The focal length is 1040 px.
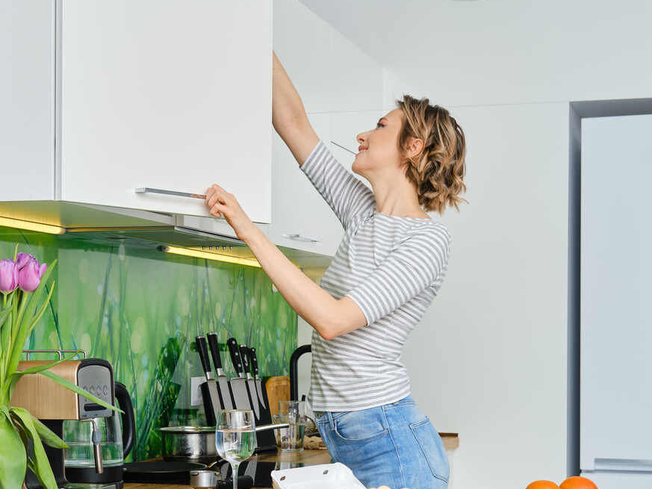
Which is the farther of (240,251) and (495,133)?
(495,133)

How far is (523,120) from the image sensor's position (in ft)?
11.9

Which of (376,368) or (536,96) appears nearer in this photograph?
(376,368)

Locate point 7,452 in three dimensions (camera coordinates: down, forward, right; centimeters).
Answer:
(32, 160, -49)

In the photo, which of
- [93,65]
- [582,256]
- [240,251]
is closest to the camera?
[93,65]

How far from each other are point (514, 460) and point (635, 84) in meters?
1.36

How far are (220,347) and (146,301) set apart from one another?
506mm

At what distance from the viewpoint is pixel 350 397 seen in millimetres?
2005

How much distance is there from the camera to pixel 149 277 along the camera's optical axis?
8.97 ft

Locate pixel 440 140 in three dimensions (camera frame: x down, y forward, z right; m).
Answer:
(-0.21, 2.14, 0.23)

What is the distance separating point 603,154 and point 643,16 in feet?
1.68

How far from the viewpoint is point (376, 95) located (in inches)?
140

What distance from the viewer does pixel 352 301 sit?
184 cm

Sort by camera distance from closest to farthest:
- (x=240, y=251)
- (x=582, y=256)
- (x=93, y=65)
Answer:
(x=93, y=65) < (x=240, y=251) < (x=582, y=256)

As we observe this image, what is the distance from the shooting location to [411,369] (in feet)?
12.1

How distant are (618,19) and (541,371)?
1243 millimetres

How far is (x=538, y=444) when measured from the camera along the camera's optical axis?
3553mm

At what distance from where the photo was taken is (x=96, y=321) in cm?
244

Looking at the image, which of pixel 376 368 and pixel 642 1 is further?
pixel 642 1

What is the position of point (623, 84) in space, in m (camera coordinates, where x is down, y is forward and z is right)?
(-0.55, 3.61, 1.03)

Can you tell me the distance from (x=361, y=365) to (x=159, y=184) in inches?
20.5

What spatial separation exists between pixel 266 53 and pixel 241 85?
129mm

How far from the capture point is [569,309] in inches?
142
